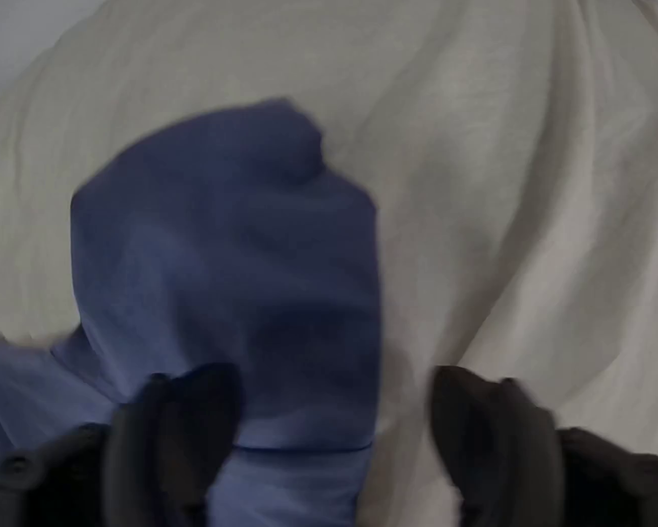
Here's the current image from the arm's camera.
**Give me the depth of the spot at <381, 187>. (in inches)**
Somewhere near 4.9 inches.

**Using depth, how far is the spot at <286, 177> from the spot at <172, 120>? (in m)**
Around 0.102 metres, point to point.

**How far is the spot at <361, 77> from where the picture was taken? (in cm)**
Around 14.0 centimetres.

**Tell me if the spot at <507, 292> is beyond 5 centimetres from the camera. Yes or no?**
Yes.

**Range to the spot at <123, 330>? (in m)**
That's 0.159 metres.

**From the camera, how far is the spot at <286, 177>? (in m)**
I'd say 0.124 metres.

